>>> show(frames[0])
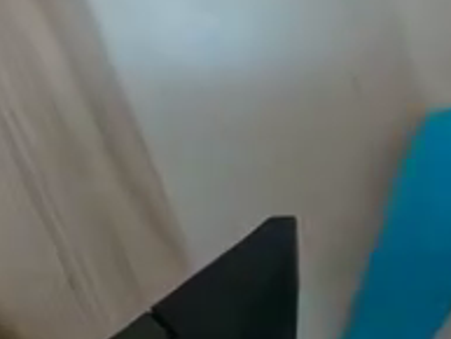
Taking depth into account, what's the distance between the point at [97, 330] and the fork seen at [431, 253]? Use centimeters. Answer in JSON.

{"value_cm": 5.5}

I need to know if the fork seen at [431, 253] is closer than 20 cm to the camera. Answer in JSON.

{"value": true}

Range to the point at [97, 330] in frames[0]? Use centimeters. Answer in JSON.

{"value_cm": 12.7}

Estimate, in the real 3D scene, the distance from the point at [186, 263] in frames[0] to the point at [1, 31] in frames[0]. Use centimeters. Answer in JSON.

{"value_cm": 4.5}

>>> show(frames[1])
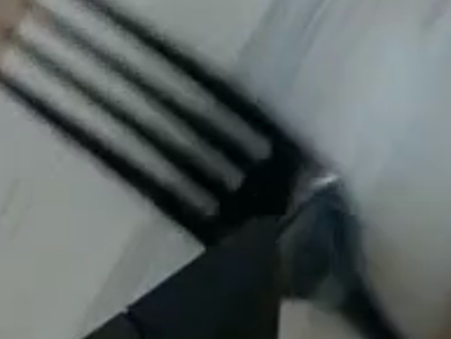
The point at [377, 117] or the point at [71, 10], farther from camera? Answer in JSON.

{"value": "point at [71, 10]"}

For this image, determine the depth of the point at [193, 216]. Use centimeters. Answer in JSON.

{"value_cm": 14.7}

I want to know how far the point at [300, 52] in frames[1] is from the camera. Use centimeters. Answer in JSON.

{"value_cm": 14.0}

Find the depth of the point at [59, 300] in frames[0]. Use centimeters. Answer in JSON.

{"value_cm": 12.8}

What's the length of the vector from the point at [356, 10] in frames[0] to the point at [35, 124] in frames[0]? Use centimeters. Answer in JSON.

{"value_cm": 5.2}

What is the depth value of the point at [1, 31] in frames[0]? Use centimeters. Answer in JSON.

{"value_cm": 11.8}

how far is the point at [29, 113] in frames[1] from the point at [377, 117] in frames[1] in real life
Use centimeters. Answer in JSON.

{"value_cm": 7.3}

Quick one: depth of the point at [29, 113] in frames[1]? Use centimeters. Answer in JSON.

{"value_cm": 16.3}

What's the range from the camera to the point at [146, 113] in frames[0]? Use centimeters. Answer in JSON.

{"value_cm": 11.6}

